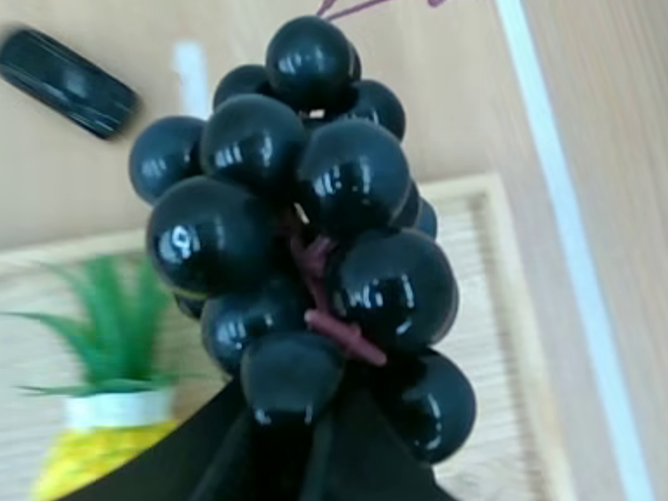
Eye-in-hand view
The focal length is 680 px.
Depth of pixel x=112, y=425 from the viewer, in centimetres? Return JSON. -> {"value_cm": 25}
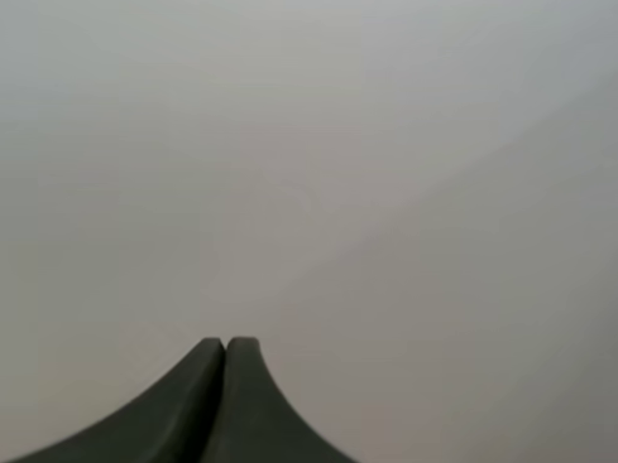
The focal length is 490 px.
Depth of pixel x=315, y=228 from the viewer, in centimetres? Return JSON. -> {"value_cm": 43}
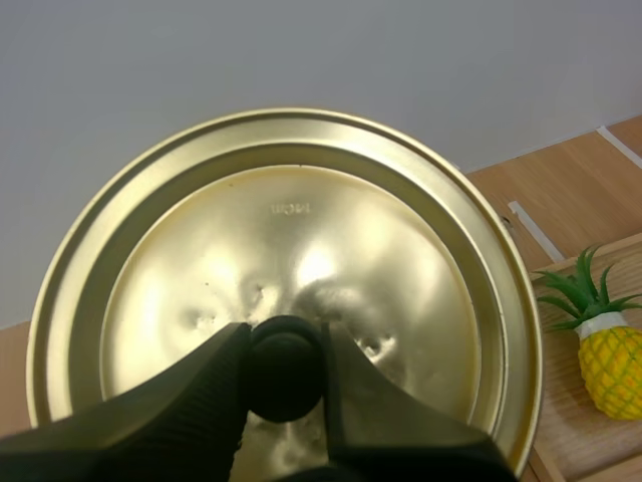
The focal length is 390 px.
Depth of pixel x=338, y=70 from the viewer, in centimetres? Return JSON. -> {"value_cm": 31}
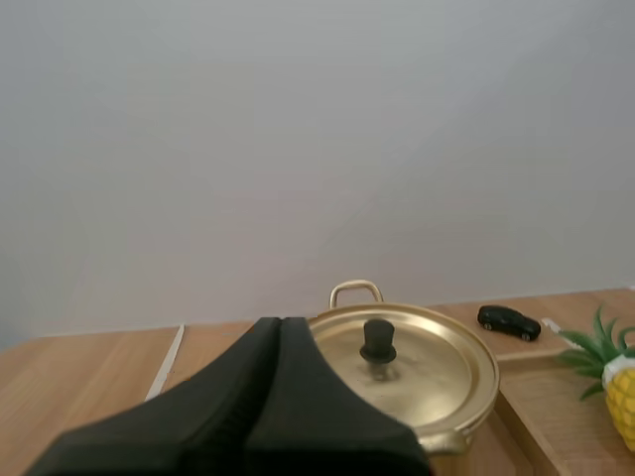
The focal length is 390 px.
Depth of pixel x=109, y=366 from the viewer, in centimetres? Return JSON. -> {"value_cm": 43}
